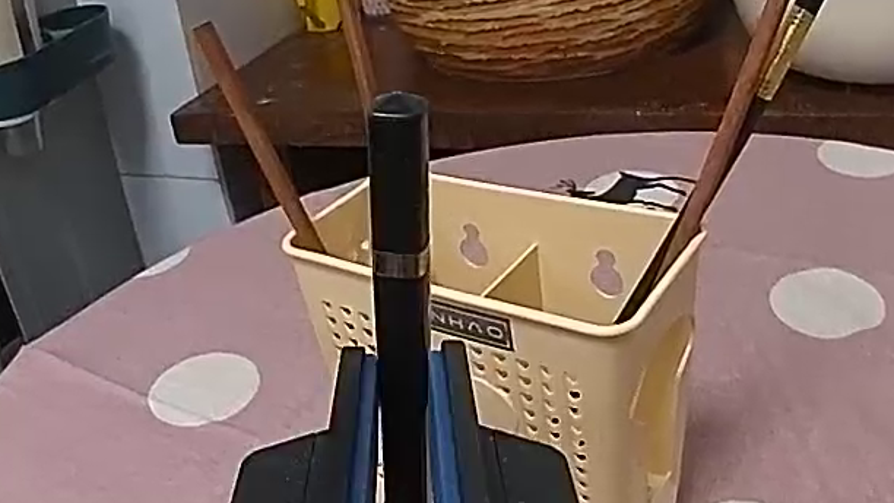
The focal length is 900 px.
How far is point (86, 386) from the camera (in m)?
0.527
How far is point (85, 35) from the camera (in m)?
0.960
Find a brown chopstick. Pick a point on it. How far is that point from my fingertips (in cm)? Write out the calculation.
Where the fingertips would meet: pixel (413, 388), depth ~ 12.9 cm
Brown chopstick: pixel (208, 35), depth ~ 32.4 cm
Ahead = object depth - fingertip depth = 32.4 - 12.9 = 19.5 cm
Right of the fingertips ~ -7.4 cm
Down from the fingertips ~ -7.5 cm
Straight-line distance = sqrt(ahead**2 + right**2 + down**2) = sqrt(19.5**2 + (-7.4)**2 + (-7.5)**2) = 22.2 cm
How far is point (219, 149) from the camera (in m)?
1.084
